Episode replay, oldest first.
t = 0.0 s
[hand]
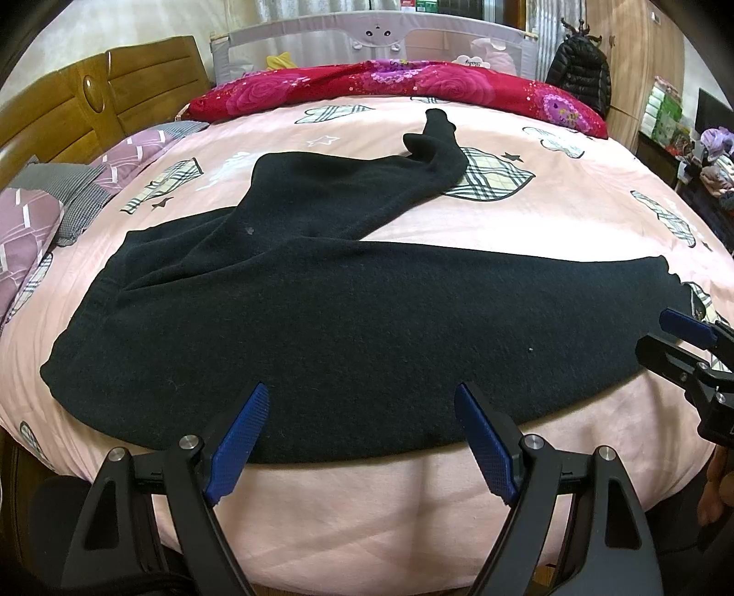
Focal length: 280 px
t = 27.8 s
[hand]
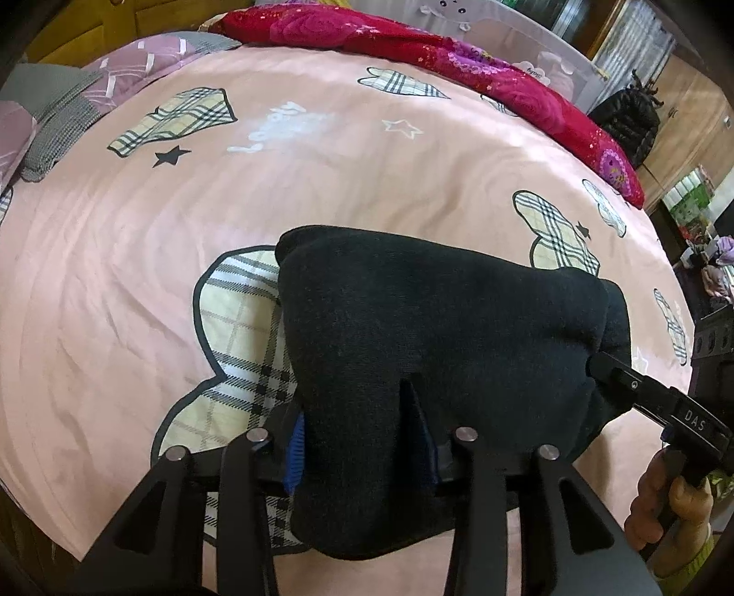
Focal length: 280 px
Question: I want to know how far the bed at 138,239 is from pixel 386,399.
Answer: 22.6 cm

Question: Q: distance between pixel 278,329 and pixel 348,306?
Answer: 7.7 cm

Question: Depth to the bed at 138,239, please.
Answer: 17.5 cm

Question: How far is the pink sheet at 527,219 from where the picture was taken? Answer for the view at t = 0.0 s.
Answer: 26.9 cm

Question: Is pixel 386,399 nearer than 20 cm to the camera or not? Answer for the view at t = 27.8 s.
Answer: Yes

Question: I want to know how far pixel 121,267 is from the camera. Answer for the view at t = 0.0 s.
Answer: 24.6 cm

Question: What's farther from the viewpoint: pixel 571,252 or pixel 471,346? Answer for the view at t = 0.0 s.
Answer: Pixel 571,252

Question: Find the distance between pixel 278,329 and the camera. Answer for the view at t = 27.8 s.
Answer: 17.8 cm

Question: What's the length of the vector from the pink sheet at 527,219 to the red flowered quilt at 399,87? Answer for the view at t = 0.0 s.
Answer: 81.9 cm

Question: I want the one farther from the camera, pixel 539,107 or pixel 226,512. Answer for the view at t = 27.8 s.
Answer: Pixel 539,107

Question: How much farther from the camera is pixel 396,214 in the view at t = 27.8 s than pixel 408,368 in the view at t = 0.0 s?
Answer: 9.6 cm

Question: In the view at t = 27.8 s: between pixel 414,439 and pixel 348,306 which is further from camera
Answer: Pixel 348,306

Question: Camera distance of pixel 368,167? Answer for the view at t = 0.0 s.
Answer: 35.9 cm

